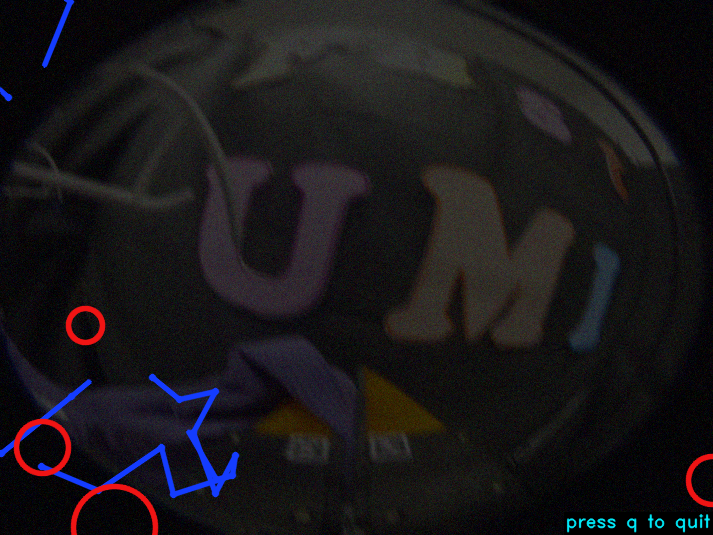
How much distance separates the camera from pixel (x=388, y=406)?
89 mm
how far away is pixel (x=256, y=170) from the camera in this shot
356 mm
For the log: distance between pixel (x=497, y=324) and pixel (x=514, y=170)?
328 mm
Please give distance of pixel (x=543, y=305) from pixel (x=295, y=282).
467 mm
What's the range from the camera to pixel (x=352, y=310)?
365 mm
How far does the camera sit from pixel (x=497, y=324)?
361 mm
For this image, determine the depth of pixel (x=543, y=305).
353 mm
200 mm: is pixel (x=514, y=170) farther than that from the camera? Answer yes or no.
Yes
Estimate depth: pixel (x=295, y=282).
360 mm
